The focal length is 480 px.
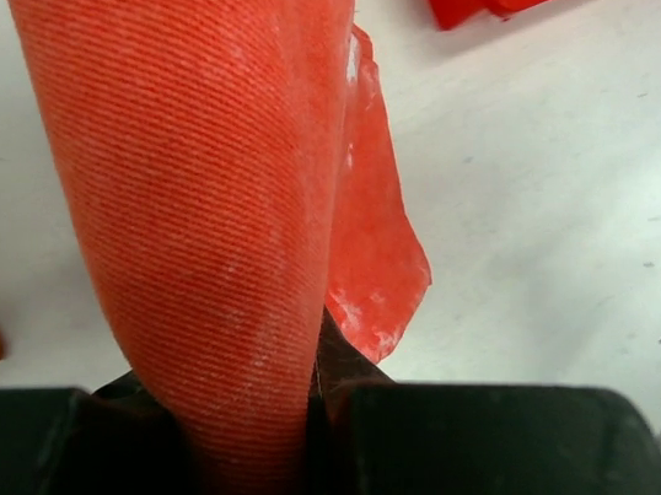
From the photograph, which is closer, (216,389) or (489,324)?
(216,389)

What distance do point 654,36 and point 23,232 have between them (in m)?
0.58

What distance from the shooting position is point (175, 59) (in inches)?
2.20

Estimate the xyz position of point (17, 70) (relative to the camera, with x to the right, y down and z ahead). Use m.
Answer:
(-0.188, -0.107, 0.277)

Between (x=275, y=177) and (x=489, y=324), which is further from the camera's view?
(x=489, y=324)

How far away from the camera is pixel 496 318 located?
41.4cm

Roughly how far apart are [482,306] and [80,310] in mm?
306

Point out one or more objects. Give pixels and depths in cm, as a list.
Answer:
- trousers [209, 203]: 5.9 cm

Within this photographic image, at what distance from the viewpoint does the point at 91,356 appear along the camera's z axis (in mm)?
290

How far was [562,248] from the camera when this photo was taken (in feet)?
1.46

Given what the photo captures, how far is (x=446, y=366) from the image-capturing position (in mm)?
394

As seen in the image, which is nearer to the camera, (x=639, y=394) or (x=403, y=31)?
(x=403, y=31)

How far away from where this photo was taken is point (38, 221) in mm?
280

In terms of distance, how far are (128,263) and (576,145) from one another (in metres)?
0.47

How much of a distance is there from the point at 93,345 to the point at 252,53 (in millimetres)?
282

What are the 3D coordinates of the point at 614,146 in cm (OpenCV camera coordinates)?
(26.7, -9.5, 47.2)

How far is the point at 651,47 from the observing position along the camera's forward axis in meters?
0.49

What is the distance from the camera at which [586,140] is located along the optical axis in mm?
458
